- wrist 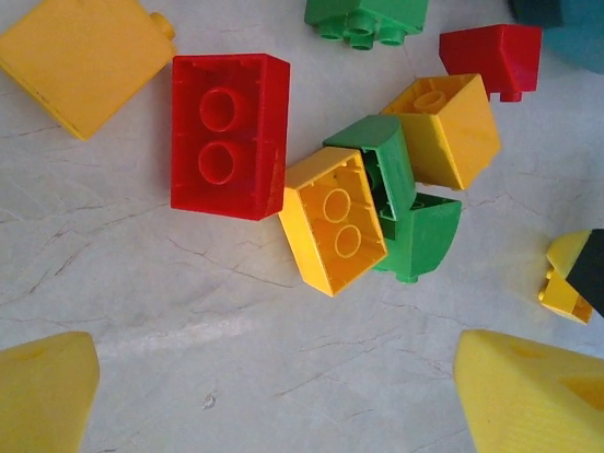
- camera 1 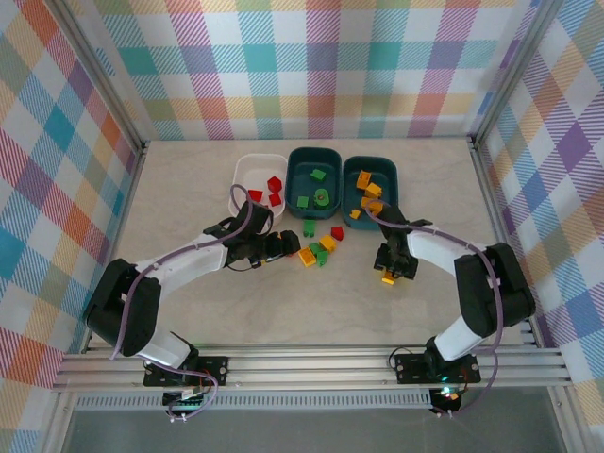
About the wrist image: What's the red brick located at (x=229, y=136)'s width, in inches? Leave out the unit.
1.4
